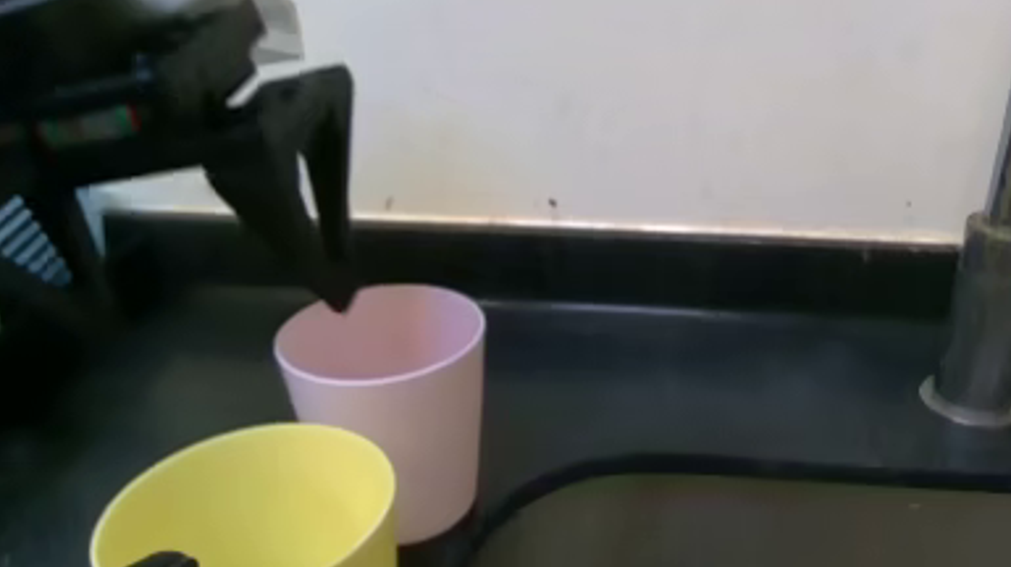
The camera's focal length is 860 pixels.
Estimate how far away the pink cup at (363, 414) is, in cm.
30.5
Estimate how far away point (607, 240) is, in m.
0.497
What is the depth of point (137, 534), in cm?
23.1
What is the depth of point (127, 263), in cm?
49.9
